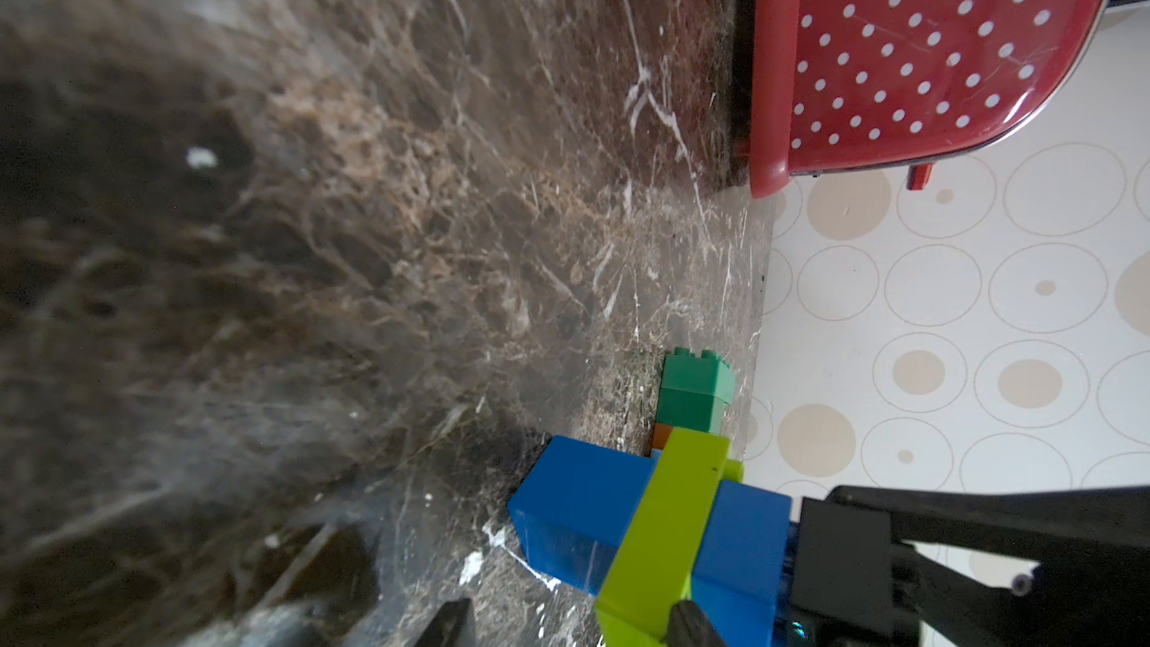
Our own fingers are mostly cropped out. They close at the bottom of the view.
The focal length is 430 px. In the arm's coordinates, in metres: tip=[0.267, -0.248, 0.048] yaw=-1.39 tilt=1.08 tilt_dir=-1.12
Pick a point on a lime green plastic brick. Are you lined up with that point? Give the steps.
Lime green plastic brick: at (652, 569)
Where the gripper would land if lowered vertically: (439, 566)
Error right in the image ≈ 0.024 m
Error up in the image ≈ 0.003 m
Image right, in the arm's axes = (cos(yaw), sin(yaw)) = (cos(-1.39), sin(-1.39)) = (0.180, -0.984)
Image up, in the arm's axes = (-sin(yaw), cos(yaw)) = (0.984, 0.180)
Move = error right × image right + error up × image up = 0.024 × (0.180, -0.984) + 0.003 × (0.984, 0.180) = (0.007, -0.023) m
New position = tip + move = (0.267, -0.248) + (0.007, -0.023) = (0.274, -0.271) m
Length of the move = √(0.007² + (-0.023)²) = 0.024 m
Lined up (within 0.02 m)? 0.024 ≥ 0.02, so no
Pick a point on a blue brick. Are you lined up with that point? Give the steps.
Blue brick: at (575, 502)
Where the gripper would land if lowered vertically: (439, 566)
Error right in the image ≈ 0.035 m
Error up in the image ≈ 0.007 m
Image right, in the arm's axes = (cos(yaw), sin(yaw)) = (cos(-1.39), sin(-1.39)) = (0.180, -0.984)
Image up, in the arm's axes = (-sin(yaw), cos(yaw)) = (0.984, 0.180)
Move = error right × image right + error up × image up = 0.035 × (0.180, -0.984) + 0.007 × (0.984, 0.180) = (0.013, -0.033) m
New position = tip + move = (0.267, -0.248) + (0.013, -0.033) = (0.280, -0.281) m
Length of the move = √(0.013² + (-0.033)²) = 0.035 m
Lined up (within 0.02 m)? 0.035 ≥ 0.02, so no
